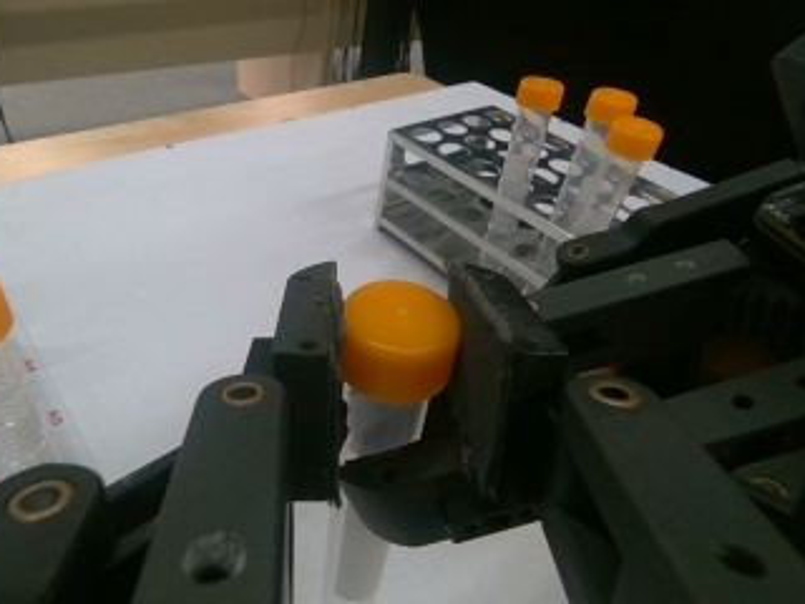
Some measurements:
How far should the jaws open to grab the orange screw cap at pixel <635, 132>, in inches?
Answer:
0.8 inches.
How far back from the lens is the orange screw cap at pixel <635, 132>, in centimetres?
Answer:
22.7 centimetres.
